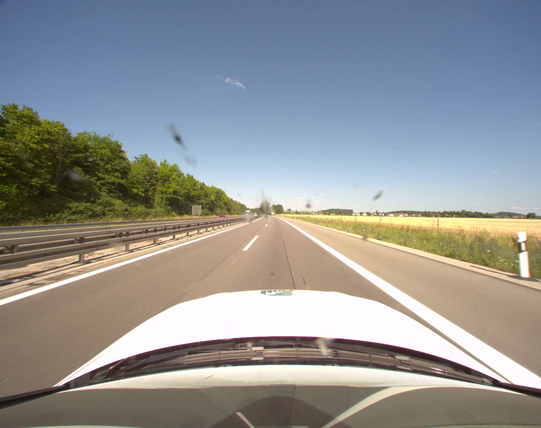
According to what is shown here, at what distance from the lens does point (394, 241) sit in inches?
417

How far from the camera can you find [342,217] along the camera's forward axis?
29.1 metres

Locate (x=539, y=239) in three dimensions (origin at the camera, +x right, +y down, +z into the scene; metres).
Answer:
(9.09, 0.91, 6.95)

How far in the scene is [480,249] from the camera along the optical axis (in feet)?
21.6

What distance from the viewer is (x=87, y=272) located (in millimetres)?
5519

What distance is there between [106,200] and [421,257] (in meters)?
37.7

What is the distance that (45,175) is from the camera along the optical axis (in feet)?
72.3

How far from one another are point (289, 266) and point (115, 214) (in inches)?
1383

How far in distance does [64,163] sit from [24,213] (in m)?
9.88

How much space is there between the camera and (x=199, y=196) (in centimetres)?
6971

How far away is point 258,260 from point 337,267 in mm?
2448

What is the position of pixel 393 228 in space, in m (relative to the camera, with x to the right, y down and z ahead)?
(9.30, 1.20, 15.79)

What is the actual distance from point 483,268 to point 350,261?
3411mm

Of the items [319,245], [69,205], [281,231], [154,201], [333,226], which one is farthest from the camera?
[154,201]

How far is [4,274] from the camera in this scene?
5224 millimetres

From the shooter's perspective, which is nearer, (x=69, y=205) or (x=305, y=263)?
(x=305, y=263)

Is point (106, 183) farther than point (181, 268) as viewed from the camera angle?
Yes

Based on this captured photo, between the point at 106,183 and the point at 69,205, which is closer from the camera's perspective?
the point at 69,205

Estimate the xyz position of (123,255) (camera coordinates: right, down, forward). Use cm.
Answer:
(-587, 163, 788)

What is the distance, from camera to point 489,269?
5.27 metres

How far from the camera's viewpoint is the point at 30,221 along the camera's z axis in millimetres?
19932

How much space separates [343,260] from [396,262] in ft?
4.90

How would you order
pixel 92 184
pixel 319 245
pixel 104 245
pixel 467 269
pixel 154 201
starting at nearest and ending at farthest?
pixel 467 269 < pixel 104 245 < pixel 319 245 < pixel 92 184 < pixel 154 201
